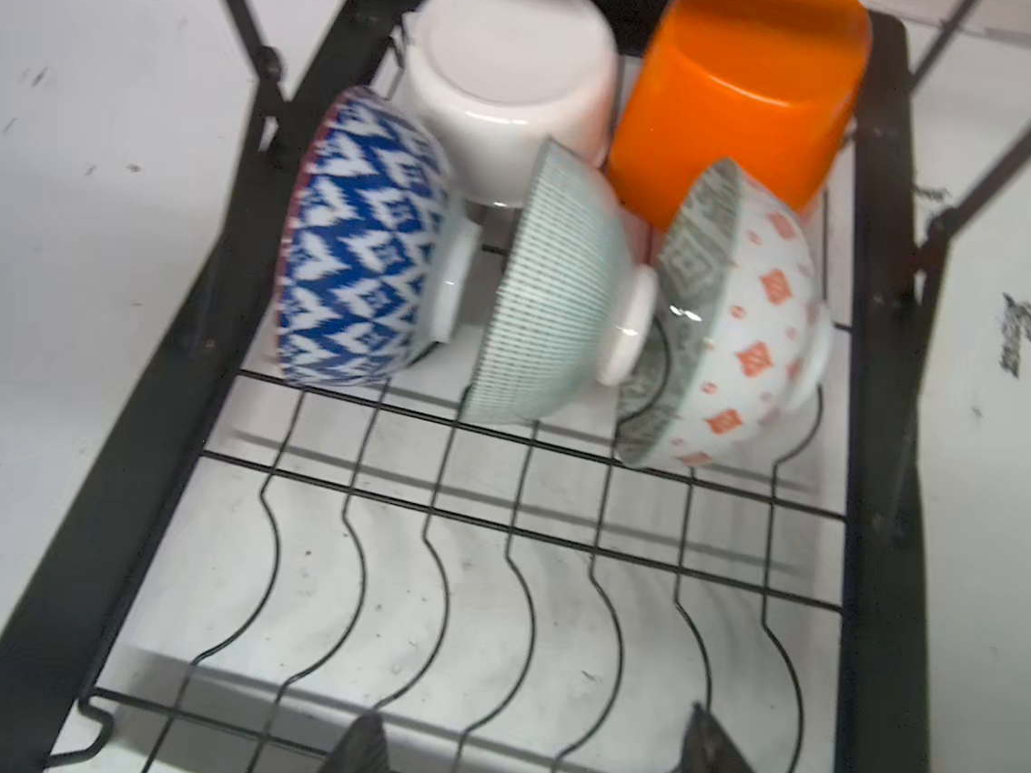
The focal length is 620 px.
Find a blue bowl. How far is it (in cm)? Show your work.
Location: (370, 205)
Opposite edges: (285, 225), (434, 258)
Size in the image = √((434 - 285)² + (258 - 225)²) = 153 px
Physical size ≈ 5.1 cm
Depth = focal length · physical size / size in the image = 620 · 5.1 / 153 = 20.7 cm
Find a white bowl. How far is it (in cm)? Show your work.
Location: (510, 57)
Opposite edges: (405, 72), (613, 102)
Size in the image = √((613 - 405)² + (102 - 72)²) = 210 px
Physical size ≈ 9.7 cm
Depth = focal length · physical size / size in the image = 620 · 9.7 / 210 = 28.6 cm
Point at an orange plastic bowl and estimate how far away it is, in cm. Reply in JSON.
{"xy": [759, 50], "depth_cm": 25.6}
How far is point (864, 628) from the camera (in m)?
0.230
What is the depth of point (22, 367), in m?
0.302
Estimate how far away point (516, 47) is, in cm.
28.8
